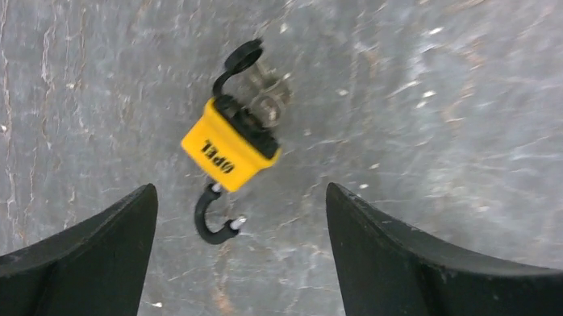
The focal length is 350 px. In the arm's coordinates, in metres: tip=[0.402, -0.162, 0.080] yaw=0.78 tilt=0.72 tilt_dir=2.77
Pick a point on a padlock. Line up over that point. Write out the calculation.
Padlock: at (231, 146)
Where the gripper would land: (268, 163)
Gap right in the image ≈ -0.019 m
Gap up in the image ≈ 0.009 m
Image right, in the arm's axes = (cos(yaw), sin(yaw)) = (cos(0.78), sin(0.78)) = (0.711, 0.703)
Image up, in the arm's axes = (-sin(yaw), cos(yaw)) = (-0.703, 0.711)
Move = gap right × image right + gap up × image up = -0.019 × (0.711, 0.703) + 0.009 × (-0.703, 0.711) = (-0.020, -0.007) m
New position = tip + move = (0.402, -0.162) + (-0.020, -0.007) = (0.382, -0.169) m
Distance to move = √((-0.020)² + (-0.007)²) = 0.021 m
Already lined up (within 0.02 m)? 0.021 ≥ 0.02, so no
